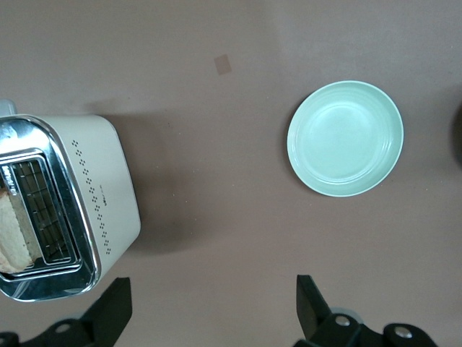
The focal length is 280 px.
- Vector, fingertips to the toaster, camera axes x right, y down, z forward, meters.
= (-0.195, -0.058, 0.179)
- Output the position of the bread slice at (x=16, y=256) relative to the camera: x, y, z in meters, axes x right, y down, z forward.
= (-0.269, 0.099, 0.344)
